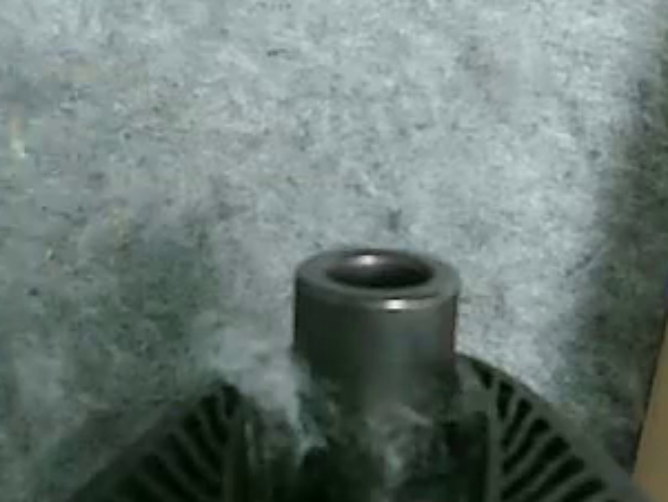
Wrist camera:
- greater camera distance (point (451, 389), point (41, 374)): point (41, 374)
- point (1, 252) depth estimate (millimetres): 198
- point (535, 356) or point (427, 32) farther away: point (427, 32)
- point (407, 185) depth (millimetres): 220
